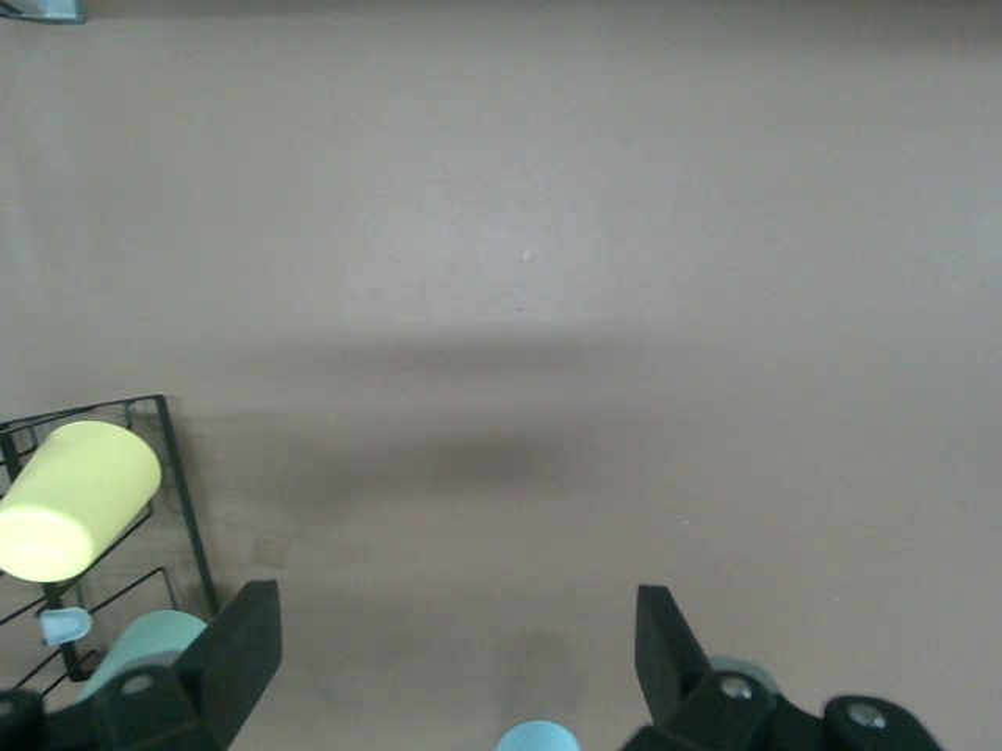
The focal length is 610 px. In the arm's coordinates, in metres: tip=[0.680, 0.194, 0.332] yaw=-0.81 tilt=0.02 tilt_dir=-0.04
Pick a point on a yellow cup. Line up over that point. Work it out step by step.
Yellow cup: at (91, 476)
Where the gripper would land: (483, 408)
Error right in the picture ≈ -0.242 m
Error up in the picture ≈ -0.019 m
Picture right, in the arm's axes = (cos(yaw), sin(yaw)) = (cos(-0.81), sin(-0.81)) = (0.689, -0.724)
Picture up, in the arm's axes = (-sin(yaw), cos(yaw)) = (0.724, 0.689)
Move = error right * picture right + error up * picture up = -0.242 * (0.689, -0.724) + (-0.019) * (0.724, 0.689) = (-0.180, 0.162) m
Goal = tip + move = (0.680, 0.194) + (-0.180, 0.162) = (0.500, 0.356) m
Distance to move = sqrt((-0.180)^2 + 0.162^2) = 0.242 m
Lined up before the move (within 0.02 m)? 0.242 >= 0.02, so no
